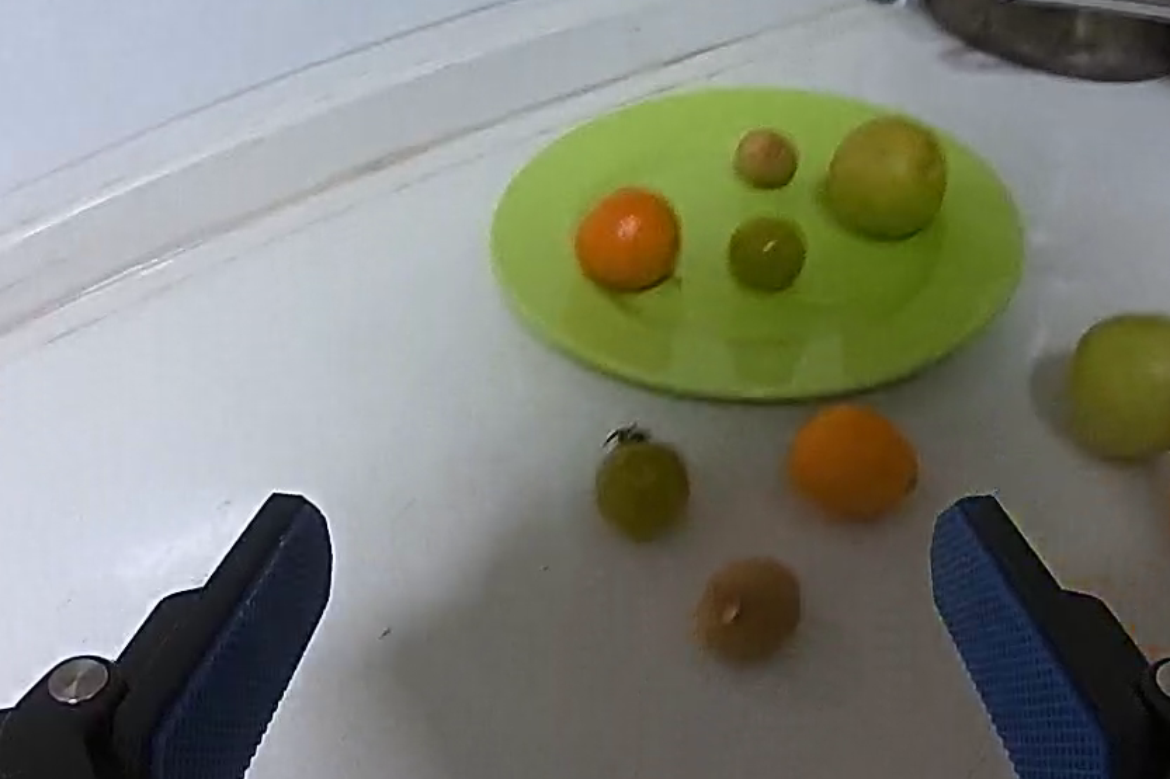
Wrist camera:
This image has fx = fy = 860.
If the green apple is dragged toward the small brownish fruit seen at column 749, row 605, which side of the green apple trails, left or right?

right

If the green tomato seen at column 642, row 486 were pulled directly toward the green apple, would it move to the left or right in the image?

right

If you spun the picture half a turn, which of the green apple or the small brownish fruit seen at column 749, row 605 would sit higher in the frame?

the small brownish fruit

